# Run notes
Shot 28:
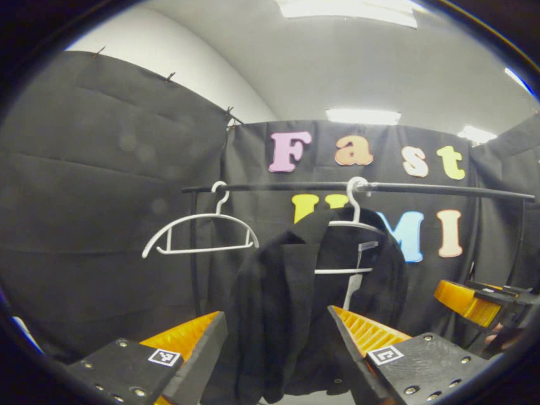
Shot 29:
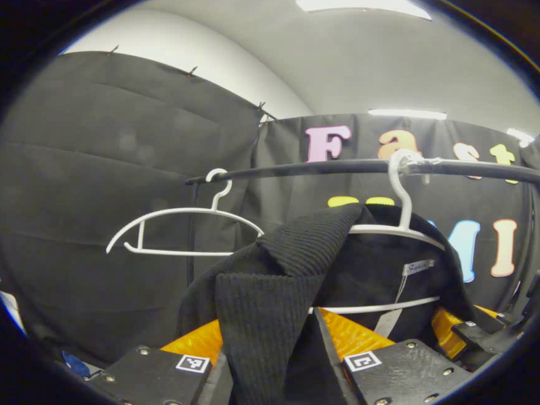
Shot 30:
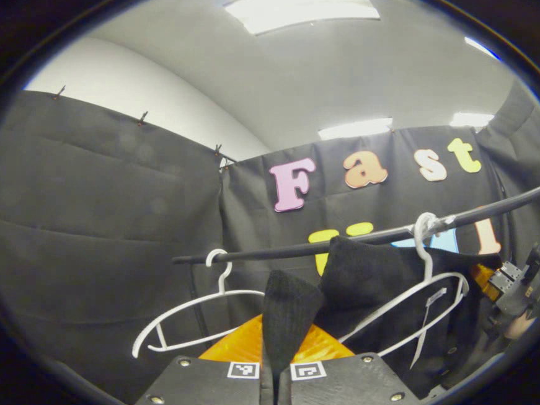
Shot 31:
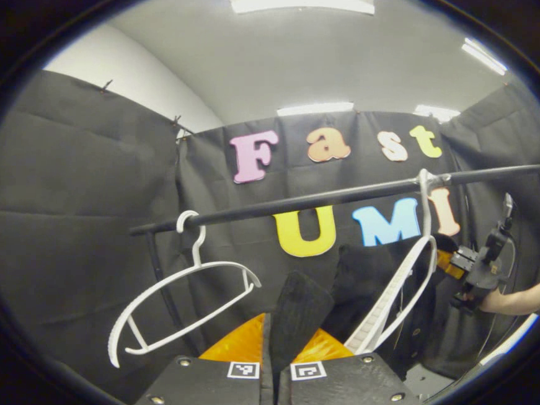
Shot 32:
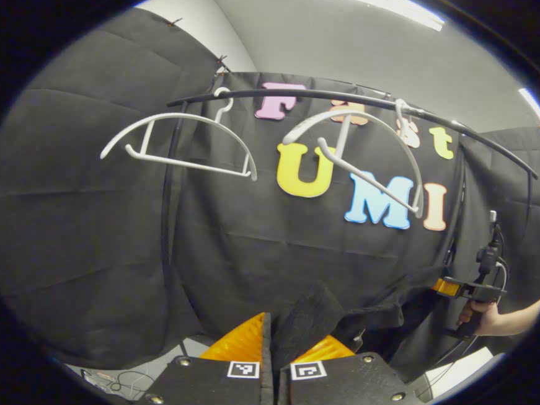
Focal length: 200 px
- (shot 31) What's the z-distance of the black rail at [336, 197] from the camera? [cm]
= 23.1
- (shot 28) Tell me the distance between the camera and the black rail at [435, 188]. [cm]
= 31.0
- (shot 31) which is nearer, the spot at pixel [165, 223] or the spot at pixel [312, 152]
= spot at pixel [165, 223]
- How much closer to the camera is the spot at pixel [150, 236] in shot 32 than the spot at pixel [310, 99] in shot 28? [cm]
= 170.0
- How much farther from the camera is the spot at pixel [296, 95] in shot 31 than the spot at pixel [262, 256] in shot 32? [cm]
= 141.2
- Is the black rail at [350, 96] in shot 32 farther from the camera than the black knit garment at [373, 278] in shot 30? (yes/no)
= Yes
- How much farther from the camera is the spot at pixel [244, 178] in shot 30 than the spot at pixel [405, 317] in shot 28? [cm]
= 56.0
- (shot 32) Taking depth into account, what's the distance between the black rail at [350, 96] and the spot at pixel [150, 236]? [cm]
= 100.6
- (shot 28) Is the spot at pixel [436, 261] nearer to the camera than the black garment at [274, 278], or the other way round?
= black garment at [274, 278]
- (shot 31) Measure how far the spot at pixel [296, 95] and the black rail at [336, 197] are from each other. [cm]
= 277.0
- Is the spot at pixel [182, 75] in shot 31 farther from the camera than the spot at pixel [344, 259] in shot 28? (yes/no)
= Yes
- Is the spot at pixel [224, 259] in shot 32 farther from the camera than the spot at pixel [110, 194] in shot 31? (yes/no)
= Yes
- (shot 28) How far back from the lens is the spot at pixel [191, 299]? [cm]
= 101.2
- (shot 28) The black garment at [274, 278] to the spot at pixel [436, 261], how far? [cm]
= 110.2
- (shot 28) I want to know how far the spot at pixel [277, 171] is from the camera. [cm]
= 128.3
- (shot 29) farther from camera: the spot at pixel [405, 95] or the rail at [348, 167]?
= spot at pixel [405, 95]
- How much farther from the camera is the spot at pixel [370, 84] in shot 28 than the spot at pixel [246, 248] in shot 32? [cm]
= 79.8
